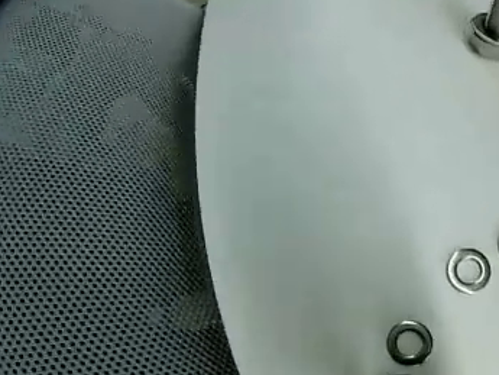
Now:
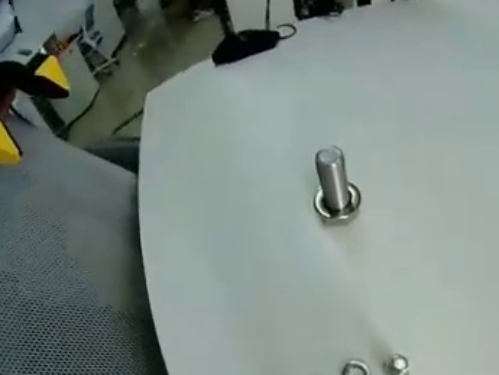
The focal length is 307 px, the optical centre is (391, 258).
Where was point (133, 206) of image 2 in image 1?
[196, 37]
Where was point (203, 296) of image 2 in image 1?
[286, 115]
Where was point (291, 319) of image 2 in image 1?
[428, 153]
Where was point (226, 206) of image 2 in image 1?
[334, 23]
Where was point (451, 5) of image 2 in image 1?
out of view
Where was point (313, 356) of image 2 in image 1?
[458, 210]
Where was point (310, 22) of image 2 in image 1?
out of view
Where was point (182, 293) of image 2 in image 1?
[253, 113]
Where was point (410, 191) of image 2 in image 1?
out of view
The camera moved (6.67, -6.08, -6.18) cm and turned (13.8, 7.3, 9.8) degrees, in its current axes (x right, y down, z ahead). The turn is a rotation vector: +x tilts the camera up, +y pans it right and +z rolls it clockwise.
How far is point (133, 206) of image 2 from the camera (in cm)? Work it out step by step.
Match in image 1: (196, 37)
Lens distortion: too large to triangulate
Depth ≈ 25.4 cm
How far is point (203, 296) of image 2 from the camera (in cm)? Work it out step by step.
Match in image 1: (286, 115)
Lens distortion: too large to triangulate
Depth ≈ 21.6 cm
